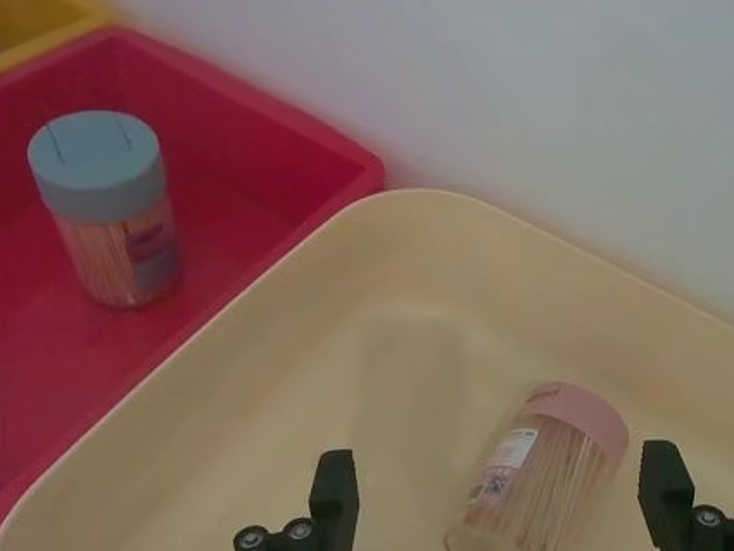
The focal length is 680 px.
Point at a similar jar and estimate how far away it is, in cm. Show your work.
Position in the image: (539, 482)
Opposite edges: (485, 461), (588, 517)
Size in pixels = sqrt((588 - 485)^2 + (517 - 461)^2) = 117 px
True size: about 4.6 cm
Distance = focal length * true size / size in pixels = 680 * 4.6 / 117 = 26.7 cm
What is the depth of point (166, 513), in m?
0.264
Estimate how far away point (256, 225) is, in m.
0.365
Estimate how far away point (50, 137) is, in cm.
27.2
